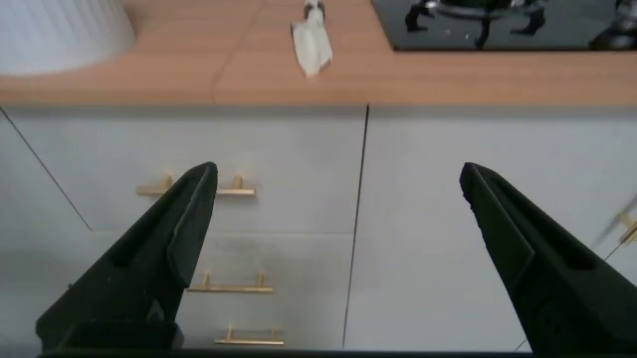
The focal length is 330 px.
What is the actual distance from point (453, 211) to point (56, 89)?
50.9 cm

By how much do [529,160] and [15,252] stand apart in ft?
2.662

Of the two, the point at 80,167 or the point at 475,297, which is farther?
the point at 475,297

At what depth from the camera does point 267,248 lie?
1.768ft

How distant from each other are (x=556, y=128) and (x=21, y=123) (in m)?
0.607

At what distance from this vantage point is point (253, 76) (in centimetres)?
33.2

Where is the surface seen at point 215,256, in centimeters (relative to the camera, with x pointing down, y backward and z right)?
(12.9, -55.1, -17.4)

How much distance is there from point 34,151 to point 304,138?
32.7 cm

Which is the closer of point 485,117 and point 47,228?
point 485,117

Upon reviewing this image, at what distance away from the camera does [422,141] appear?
1.267 ft

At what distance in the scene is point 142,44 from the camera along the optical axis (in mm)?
406

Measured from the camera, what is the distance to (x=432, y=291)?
2.189 ft

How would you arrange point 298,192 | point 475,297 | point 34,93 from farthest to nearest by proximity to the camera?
point 475,297
point 298,192
point 34,93

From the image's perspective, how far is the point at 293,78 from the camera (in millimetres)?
331

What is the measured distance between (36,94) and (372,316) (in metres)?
0.713

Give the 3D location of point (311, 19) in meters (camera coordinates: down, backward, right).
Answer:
(-0.217, -0.434, -0.009)

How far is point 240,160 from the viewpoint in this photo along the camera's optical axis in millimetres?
403

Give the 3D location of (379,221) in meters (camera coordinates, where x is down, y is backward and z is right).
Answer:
(0.063, -0.497, 0.095)

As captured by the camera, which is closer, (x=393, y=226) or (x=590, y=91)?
(x=590, y=91)

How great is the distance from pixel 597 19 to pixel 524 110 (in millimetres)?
263

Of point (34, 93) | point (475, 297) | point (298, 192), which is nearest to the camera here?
point (34, 93)

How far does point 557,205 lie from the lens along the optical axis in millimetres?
472

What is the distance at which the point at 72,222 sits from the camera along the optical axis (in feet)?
1.582
